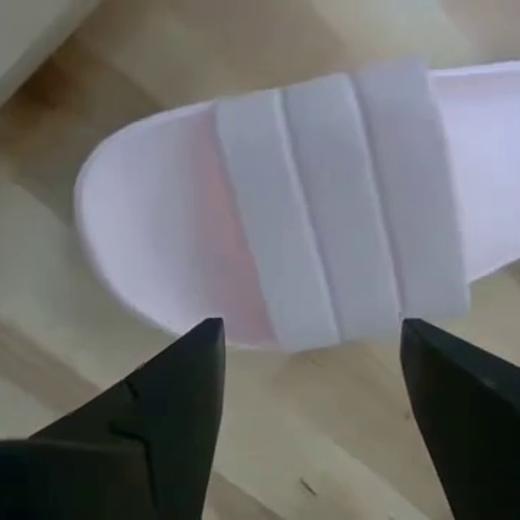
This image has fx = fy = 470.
(1) Taking depth into account, what's the distance between the pink slide seen at (301, 210) and the broad strap seen at (332, 139)? (Unit: inches) Digits only.
Solution: 1.0
(2) Can you estimate how wide the broad strap seen at (332, 139) actually is? (Unit: inches) Digits only.
Solution: 3.0
